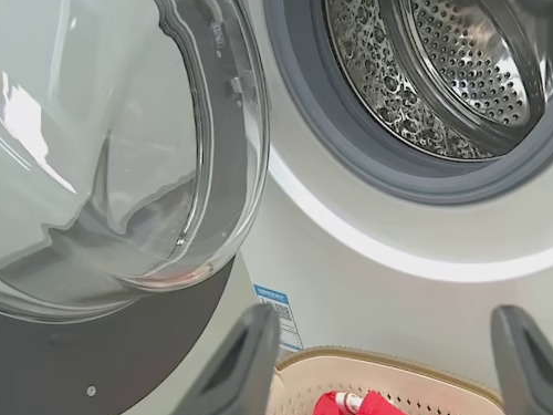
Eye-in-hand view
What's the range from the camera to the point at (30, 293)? About 340 millimetres.
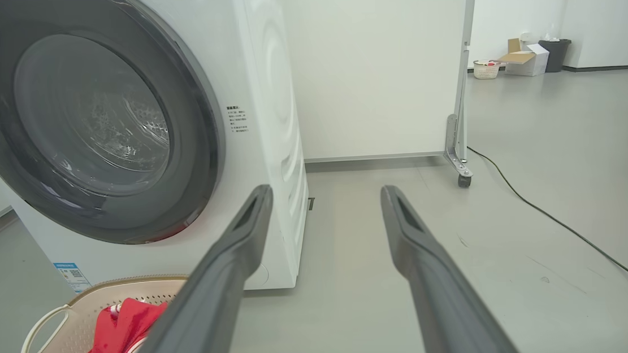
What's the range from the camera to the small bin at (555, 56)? About 2541 millimetres.
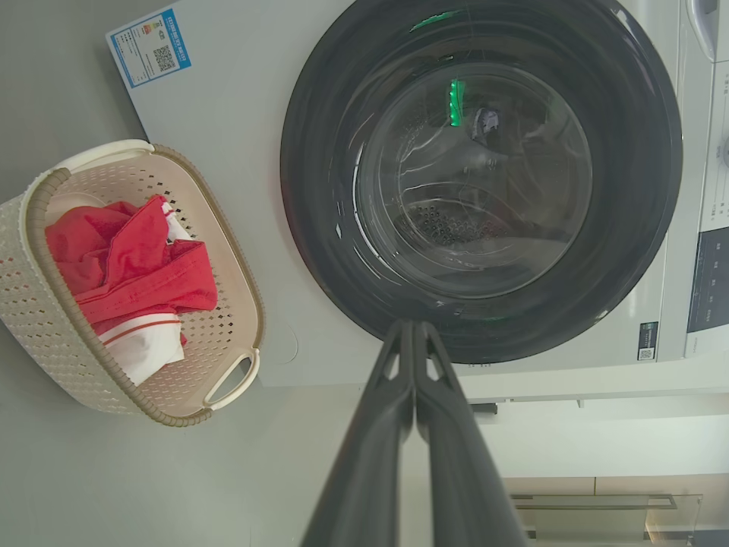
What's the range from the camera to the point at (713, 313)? About 392 millimetres.
